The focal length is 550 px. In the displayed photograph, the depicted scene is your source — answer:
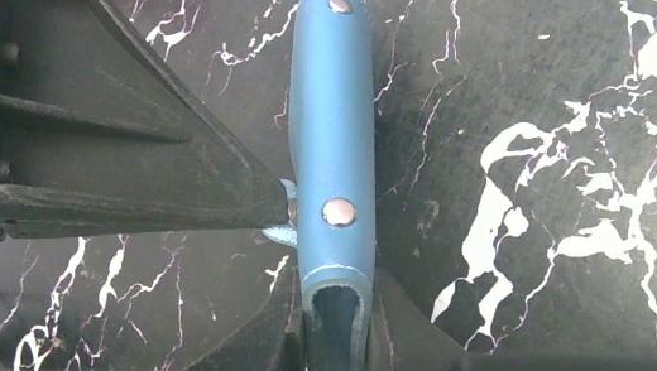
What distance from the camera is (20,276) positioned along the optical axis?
315mm

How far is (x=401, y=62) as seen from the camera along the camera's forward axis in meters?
0.20

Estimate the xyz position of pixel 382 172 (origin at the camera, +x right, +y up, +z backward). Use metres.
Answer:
(0.019, 0.004, -0.194)

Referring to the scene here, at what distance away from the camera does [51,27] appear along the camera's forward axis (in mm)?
144

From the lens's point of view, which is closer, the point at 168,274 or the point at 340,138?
the point at 340,138

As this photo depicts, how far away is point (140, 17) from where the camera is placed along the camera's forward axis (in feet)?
0.99

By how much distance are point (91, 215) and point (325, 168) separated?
0.196ft

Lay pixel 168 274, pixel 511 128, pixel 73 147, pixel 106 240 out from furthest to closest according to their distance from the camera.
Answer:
pixel 106 240 > pixel 168 274 > pixel 511 128 > pixel 73 147

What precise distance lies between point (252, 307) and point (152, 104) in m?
0.09

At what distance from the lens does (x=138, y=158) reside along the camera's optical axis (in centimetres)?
14.7

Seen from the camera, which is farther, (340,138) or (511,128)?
(511,128)

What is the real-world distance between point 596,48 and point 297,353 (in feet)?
0.43

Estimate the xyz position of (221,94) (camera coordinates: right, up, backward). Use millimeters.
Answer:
(-48, 41, -251)

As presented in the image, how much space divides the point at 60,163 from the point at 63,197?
1.3 cm

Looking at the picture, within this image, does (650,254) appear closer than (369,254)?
No

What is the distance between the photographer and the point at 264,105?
23.4 cm

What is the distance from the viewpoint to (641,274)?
0.14m

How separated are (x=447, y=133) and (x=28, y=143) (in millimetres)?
122

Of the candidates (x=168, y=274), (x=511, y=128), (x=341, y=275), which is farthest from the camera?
(x=168, y=274)

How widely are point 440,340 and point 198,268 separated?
0.532 feet

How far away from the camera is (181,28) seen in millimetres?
280

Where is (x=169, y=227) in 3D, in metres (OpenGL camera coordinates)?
(-0.045, -0.012, -0.156)

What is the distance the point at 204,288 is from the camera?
0.23 m
